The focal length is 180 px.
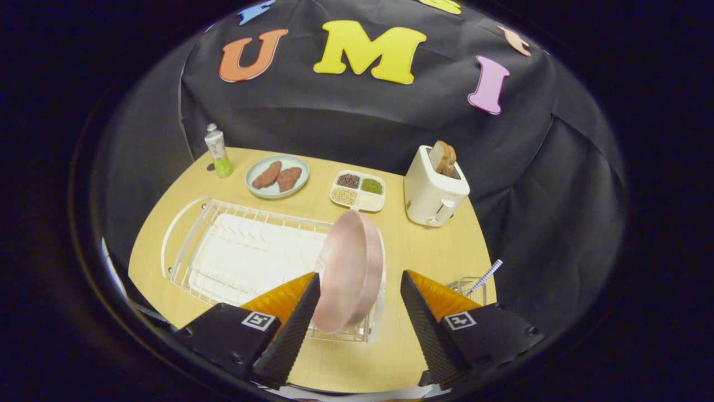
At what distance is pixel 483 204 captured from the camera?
81.8 centimetres

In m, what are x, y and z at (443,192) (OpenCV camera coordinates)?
(0.196, -0.036, 0.401)

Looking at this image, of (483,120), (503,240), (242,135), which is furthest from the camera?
(503,240)

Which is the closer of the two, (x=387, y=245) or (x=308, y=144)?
(x=387, y=245)

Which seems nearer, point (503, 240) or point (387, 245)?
point (387, 245)

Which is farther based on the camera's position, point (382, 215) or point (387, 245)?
point (382, 215)

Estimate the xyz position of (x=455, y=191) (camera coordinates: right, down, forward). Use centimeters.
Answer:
(22.4, -4.0, 39.0)

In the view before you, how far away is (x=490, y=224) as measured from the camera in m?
0.822

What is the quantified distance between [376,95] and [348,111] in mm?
118

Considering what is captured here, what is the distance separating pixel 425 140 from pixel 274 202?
0.574 meters

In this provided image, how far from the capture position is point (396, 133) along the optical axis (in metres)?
0.599

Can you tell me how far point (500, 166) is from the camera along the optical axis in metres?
0.631

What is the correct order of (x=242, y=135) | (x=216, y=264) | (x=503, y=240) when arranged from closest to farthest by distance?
(x=216, y=264) < (x=242, y=135) < (x=503, y=240)

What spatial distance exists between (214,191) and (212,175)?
0.122m

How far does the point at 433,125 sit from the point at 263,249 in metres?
0.691

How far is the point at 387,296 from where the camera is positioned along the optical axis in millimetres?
343

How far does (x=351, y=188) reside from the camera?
53.4 centimetres

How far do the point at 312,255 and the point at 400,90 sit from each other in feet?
2.034

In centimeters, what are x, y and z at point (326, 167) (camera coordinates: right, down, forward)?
(-12.9, -15.6, 62.2)

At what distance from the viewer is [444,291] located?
105 millimetres

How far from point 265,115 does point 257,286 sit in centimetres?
65.4

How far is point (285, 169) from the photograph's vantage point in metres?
0.548

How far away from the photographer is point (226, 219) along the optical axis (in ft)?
1.189
